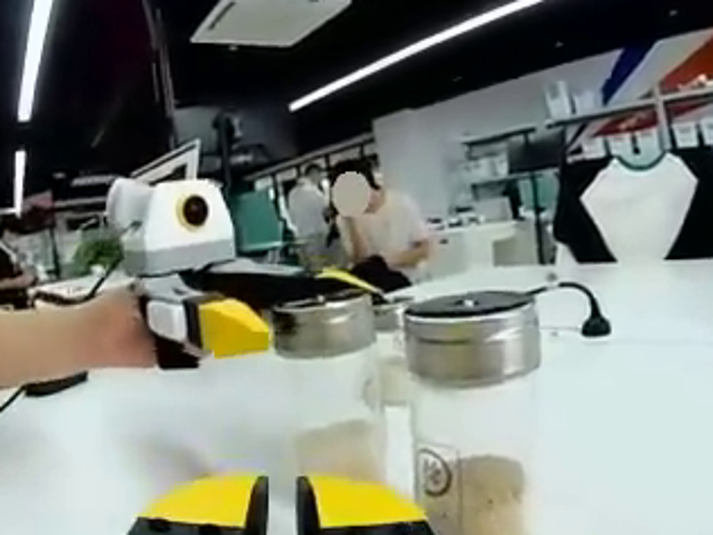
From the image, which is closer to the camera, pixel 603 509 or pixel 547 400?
pixel 603 509

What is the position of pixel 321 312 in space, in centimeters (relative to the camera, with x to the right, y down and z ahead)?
(-1.7, 2.3, 23.9)

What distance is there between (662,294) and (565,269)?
1.372 feet

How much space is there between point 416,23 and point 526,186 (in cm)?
181.6

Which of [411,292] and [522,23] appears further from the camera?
[522,23]

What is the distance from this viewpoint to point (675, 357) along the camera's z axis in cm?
38.7

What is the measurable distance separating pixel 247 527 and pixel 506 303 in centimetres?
13.0

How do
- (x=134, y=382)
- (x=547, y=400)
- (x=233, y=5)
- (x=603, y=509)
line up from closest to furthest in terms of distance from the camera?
1. (x=603, y=509)
2. (x=547, y=400)
3. (x=134, y=382)
4. (x=233, y=5)

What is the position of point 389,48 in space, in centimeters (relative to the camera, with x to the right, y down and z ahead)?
(37.0, -209.7, 426.3)

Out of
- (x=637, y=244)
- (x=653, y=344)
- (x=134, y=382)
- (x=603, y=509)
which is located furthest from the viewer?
(x=637, y=244)

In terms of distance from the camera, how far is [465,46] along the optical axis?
187.89 inches

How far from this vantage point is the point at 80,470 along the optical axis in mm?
301

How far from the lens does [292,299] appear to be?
1.031 feet

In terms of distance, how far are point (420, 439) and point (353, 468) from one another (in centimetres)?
6.1

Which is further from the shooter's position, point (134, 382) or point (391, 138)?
point (391, 138)

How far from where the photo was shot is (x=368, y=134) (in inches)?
217.20

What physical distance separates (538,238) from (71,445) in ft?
13.48

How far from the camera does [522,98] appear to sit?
5094 millimetres

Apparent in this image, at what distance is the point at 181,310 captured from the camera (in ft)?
0.83

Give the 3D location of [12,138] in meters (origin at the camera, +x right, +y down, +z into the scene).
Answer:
(-3.857, -1.487, 4.248)

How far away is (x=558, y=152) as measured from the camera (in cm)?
367.6

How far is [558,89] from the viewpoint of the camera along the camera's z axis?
16.192ft

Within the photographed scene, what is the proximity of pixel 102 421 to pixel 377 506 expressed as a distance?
16.67 inches
